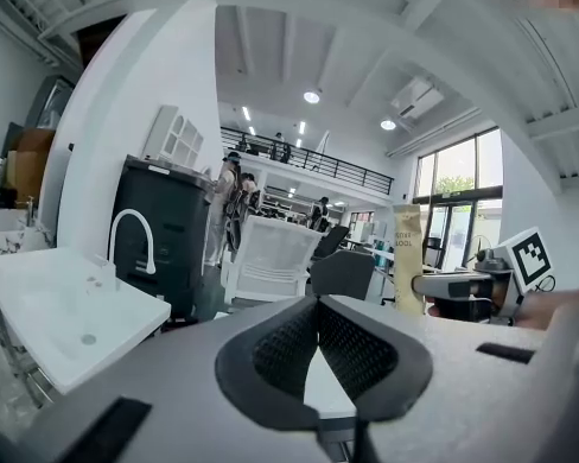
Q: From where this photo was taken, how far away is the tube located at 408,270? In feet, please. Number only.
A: 0.7
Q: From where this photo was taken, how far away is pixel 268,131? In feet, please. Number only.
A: 20.1
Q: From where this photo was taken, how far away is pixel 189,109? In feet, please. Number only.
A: 7.3
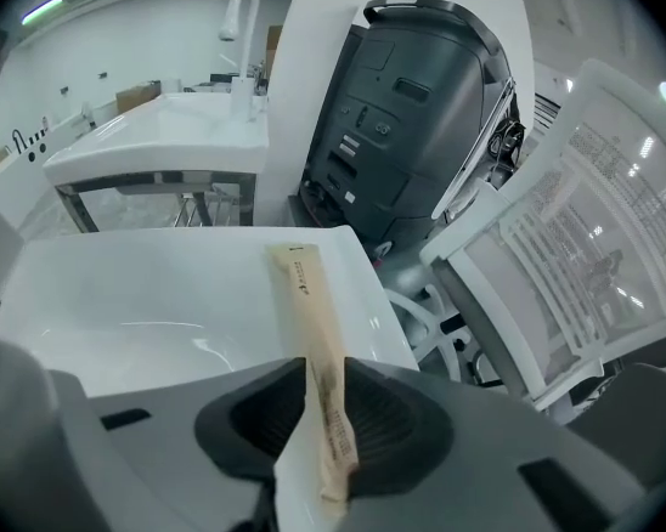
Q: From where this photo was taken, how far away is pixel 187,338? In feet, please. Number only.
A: 0.3
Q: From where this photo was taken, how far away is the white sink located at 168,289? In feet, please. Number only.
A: 0.4
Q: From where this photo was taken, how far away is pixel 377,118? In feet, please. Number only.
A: 1.8
